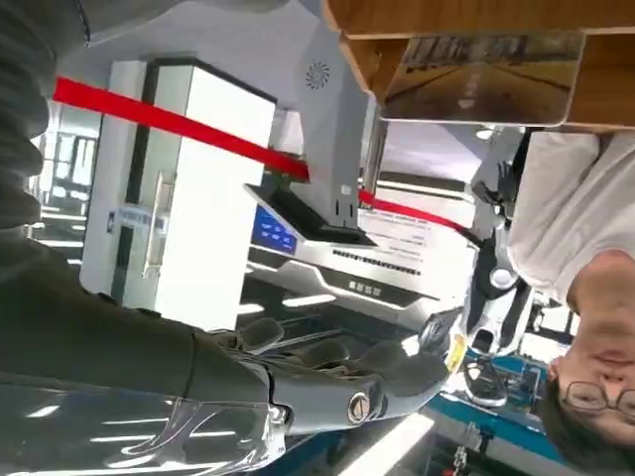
What's the distance to the point at (603,375) from the camera position? Report lengths in m.
Answer: Somewhere near 0.642 m.
i need the depth for the card located at (485,77)
Report lengths in m.
Answer: Depth: 0.124 m.
Going by depth from the camera, is the point at (487,416) the nearer one relative to the point at (632,158)? Yes or no?
Answer: no
depth from camera for the point at (136,247)
Report lengths in m.
Answer: I'd estimate 3.377 m.
Can you tell how far the point at (463,65) is from the camera? Report lengths in m.
Answer: About 0.129 m from the camera.
